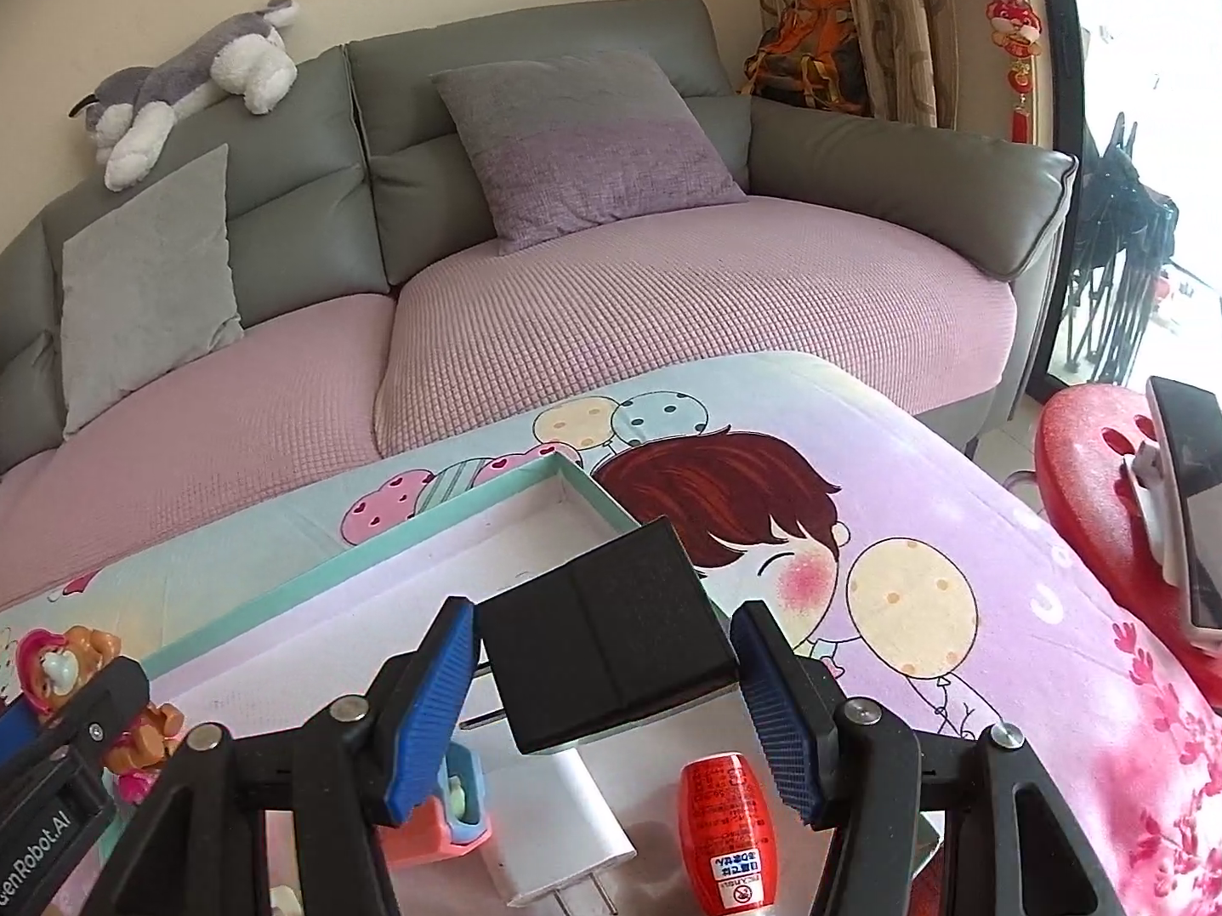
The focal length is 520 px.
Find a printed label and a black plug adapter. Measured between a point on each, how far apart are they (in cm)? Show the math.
Printed label: at (725, 831), depth ≈ 12.2 cm
Black plug adapter: at (608, 635), depth ≈ 10.4 cm
Difference in the image plane ≈ 7.8 cm
Depth difference = 12.2 - 10.4 = 1.8 cm
Total distance = sqrt(difference in the image plane^2 + depth difference^2) = sqrt(7.8^2 + 1.8^2) = 8.0 cm
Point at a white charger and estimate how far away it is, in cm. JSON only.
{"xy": [555, 831], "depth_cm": 12.2}
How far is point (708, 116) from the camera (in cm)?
84.4
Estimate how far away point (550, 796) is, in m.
0.13
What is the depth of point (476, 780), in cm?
13.3
